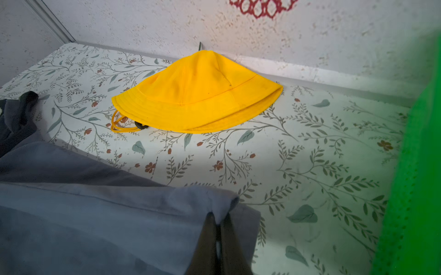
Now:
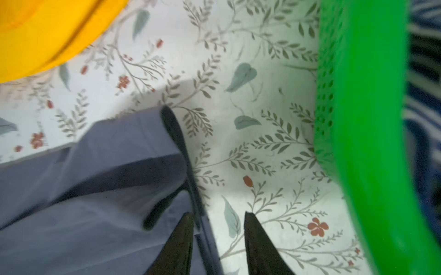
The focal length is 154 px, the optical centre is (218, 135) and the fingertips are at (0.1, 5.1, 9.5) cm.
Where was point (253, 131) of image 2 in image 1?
[299, 268]
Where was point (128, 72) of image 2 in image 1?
[224, 161]
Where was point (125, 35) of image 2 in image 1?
[234, 138]
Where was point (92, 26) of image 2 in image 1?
[218, 124]
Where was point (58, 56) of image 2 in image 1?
[191, 129]
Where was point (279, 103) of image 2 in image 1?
[330, 258]
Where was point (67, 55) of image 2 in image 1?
[195, 131]
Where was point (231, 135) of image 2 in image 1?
[279, 258]
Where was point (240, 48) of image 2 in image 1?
[309, 193]
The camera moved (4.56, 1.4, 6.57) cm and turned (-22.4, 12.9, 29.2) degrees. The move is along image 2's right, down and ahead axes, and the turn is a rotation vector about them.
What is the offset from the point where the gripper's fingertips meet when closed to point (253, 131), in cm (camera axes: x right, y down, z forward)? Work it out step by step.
In image 1: (299, 268)
Lens distortion: small, but non-square pixels can throw off triangulation
Estimated depth ~ 13.8 cm
Right of the camera = (x - centre x) * depth / focal length = (253 - 218) * 13.8 / 154 = 3.1 cm
Down from the camera = (y - centre y) * depth / focal length = (131 - 135) * 13.8 / 154 = -0.4 cm
From the fingertips = (right, down, depth) - fingertips = (3.1, -0.4, 13.8) - (0.1, 5.1, 9.5) = (3.0, -5.5, 4.3) cm
If I closed now, would that point be between the fingertips? no
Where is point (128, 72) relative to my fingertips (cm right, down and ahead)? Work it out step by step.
In image 1: (224, 161)
Lens distortion: small
Without the rotation = (224, 161) rotated by (22.4, -12.9, -29.2) degrees = (187, 105)
Shift in x = 187 - 128 = 59 px
Pixels from centre = 187 - 218 = -31 px
Depth = (focal length * move right - pixels from centre * move ahead) / shift = (154 * 4.56 - (-31) * 6.57) / 59 = (702.24 - (-203.67)) / 59 = 905.91 / 59 = 15.4 cm
Right of the camera ~ -9.0 cm
Down from the camera ~ -5.8 cm
From the fingertips = (right, down, depth) - fingertips = (-9.0, -5.8, 15.4) - (0.1, 5.1, 9.5) = (-9.1, -10.9, 5.9) cm
If I closed now, would that point be between the fingertips? no
